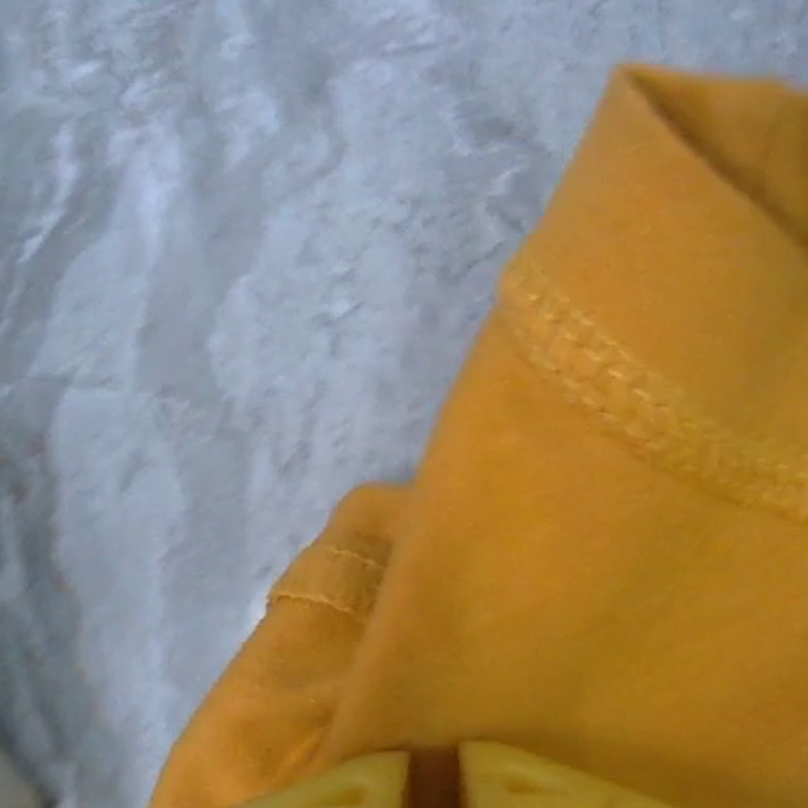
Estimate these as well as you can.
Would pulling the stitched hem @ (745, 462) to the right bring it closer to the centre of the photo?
no
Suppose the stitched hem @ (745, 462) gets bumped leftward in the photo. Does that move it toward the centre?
yes
